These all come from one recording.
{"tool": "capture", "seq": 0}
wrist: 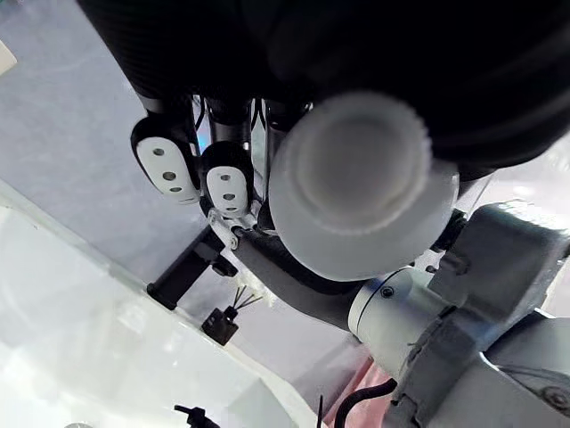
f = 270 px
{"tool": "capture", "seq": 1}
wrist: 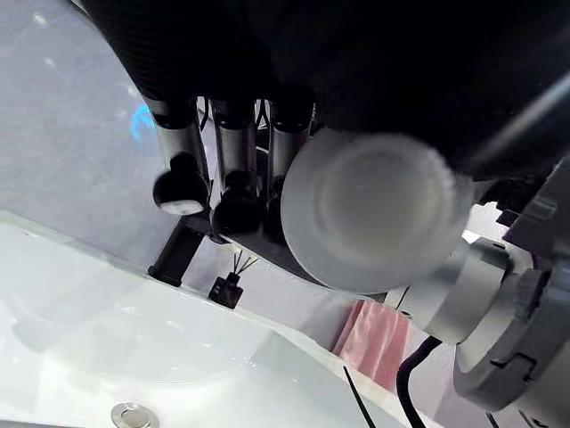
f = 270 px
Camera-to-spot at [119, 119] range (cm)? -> 40.0 centimetres
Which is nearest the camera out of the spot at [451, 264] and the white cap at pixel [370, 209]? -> the white cap at pixel [370, 209]
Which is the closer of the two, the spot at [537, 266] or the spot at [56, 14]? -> the spot at [537, 266]
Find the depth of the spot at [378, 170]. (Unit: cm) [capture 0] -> 5.7 centimetres
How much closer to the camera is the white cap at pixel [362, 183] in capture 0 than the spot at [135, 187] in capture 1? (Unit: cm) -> 36.2 centimetres
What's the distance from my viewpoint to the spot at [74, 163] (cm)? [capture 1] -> 37.2 centimetres
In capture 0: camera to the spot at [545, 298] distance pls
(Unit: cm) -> 10.4 centimetres
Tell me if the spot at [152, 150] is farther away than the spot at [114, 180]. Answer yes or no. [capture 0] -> no
